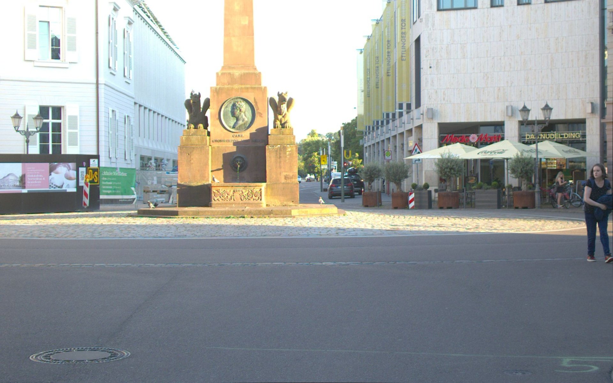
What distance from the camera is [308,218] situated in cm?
3009

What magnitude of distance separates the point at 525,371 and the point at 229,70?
25.7 metres

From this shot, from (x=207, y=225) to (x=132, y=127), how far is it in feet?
129

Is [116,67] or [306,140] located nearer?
[306,140]

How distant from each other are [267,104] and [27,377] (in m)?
25.5

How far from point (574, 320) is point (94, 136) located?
49.7 meters

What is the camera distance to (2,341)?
9.47 metres

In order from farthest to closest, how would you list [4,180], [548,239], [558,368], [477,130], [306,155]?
[477,130], [4,180], [306,155], [548,239], [558,368]

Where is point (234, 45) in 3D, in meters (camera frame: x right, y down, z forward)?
(-2.14, -4.33, 33.43)

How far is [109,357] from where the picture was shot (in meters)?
8.65

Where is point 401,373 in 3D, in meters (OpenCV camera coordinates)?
(0.73, 1.40, 8.25)

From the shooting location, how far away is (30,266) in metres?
17.5

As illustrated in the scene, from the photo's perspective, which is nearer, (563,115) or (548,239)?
(548,239)

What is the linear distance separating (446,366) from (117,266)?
31.2 feet

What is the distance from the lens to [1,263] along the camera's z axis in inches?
711

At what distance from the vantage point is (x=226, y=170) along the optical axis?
33.1m

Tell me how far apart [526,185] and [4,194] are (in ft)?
87.9

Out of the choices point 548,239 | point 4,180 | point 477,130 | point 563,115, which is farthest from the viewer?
point 477,130

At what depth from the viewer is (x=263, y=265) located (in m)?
17.4

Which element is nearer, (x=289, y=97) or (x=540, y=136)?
(x=289, y=97)

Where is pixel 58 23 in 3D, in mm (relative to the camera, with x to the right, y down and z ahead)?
(-13084, -8683, 58231)

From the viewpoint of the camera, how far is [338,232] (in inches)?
974

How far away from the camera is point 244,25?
110ft
